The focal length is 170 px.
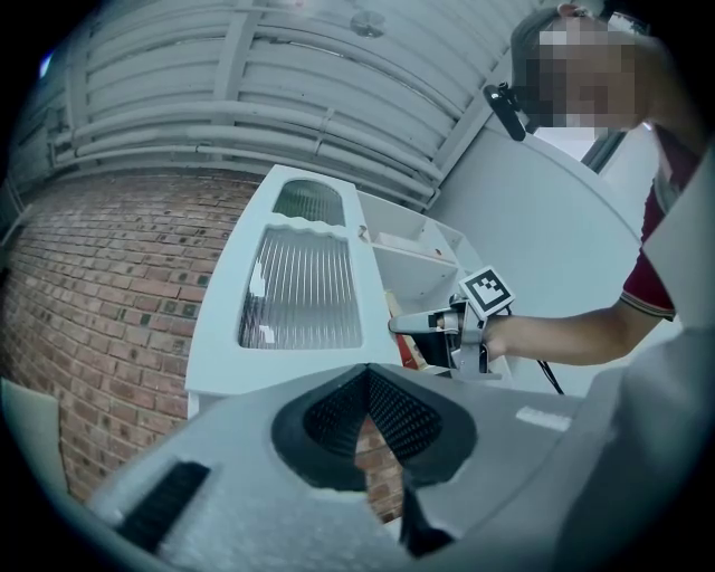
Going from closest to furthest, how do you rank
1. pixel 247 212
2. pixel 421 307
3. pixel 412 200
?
pixel 247 212 < pixel 421 307 < pixel 412 200

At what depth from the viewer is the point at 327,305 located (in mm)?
270

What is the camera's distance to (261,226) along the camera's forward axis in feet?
0.985

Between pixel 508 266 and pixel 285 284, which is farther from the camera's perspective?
pixel 508 266

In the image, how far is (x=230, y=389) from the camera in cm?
15.0

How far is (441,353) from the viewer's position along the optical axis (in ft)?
0.859

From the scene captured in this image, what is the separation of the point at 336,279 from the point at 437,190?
1.440 meters

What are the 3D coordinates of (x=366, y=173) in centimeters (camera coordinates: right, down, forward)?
(5.6, -81.9, 111.8)

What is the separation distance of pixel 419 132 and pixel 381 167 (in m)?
0.639

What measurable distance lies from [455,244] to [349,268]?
0.836 m

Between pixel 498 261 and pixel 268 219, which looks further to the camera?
pixel 498 261

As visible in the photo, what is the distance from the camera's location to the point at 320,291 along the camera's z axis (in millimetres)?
280

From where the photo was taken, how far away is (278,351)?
199mm

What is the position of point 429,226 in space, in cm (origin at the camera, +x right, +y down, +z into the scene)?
(33.4, -27.6, 74.5)

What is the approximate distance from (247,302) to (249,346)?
0.215 ft

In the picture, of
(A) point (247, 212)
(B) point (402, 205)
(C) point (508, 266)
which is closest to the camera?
(A) point (247, 212)

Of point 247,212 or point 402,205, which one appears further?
point 402,205

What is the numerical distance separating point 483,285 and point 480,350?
0.095m

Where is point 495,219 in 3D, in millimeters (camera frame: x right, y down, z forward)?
(985, -469, 983)

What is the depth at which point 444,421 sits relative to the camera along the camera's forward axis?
4.5 centimetres

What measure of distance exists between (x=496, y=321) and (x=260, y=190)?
1.877 ft

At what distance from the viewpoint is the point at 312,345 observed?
223 mm

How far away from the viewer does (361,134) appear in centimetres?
86.1
